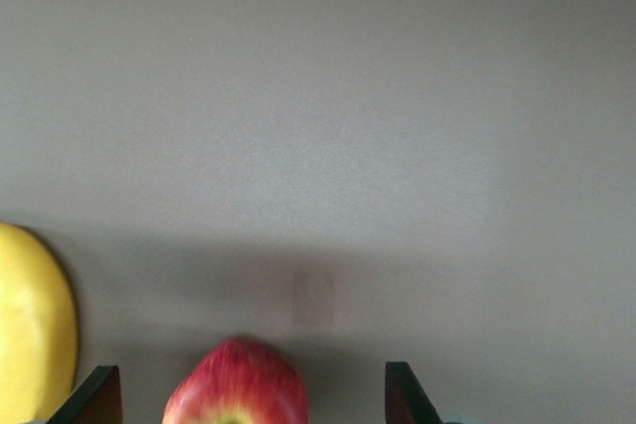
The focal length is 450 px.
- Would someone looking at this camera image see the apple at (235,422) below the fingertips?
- Yes.
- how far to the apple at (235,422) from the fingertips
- It's 6.5 cm.
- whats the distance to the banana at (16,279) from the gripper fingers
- 15.3 cm in a straight line.
